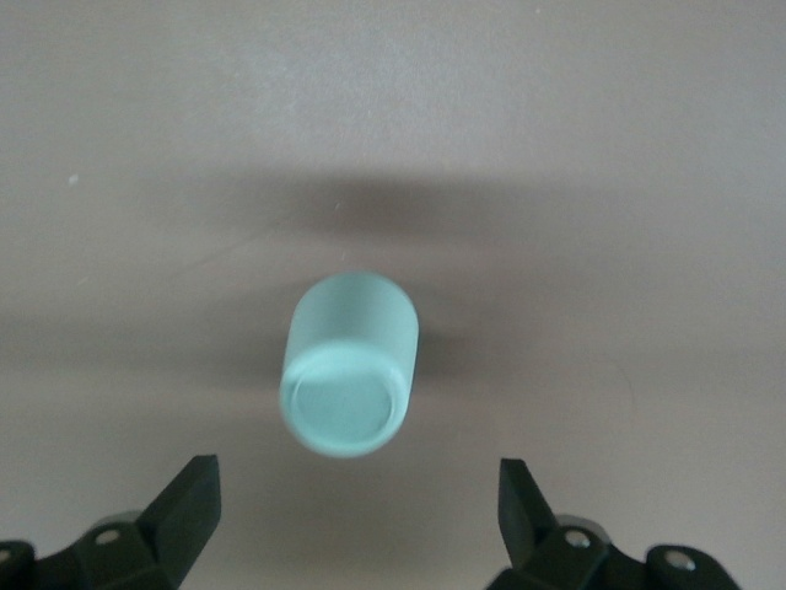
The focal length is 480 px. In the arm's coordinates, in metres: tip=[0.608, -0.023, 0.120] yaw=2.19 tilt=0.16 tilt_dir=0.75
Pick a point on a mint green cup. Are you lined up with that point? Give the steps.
Mint green cup: at (350, 364)
Going straight down, the gripper lands at: (367, 406)
Offset right in the picture ≈ -0.007 m
Offset up in the picture ≈ 0.020 m
Picture right, in the arm's axes = (cos(yaw), sin(yaw)) = (cos(2.19), sin(2.19)) = (-0.580, 0.814)
Picture up, in the arm's axes = (-sin(yaw), cos(yaw)) = (-0.814, -0.580)
Move = offset right × picture right + offset up × picture up = -0.007 × (-0.580, 0.814) + 0.020 × (-0.814, -0.580) = (-0.012, -0.017) m
Goal = tip + move = (0.608, -0.023) + (-0.012, -0.017) = (0.596, -0.040) m
Length of the move = √((-0.012)² + (-0.017)²) = 0.021 m
Lined up (within 0.02 m)? 0.021 ≥ 0.02, so no
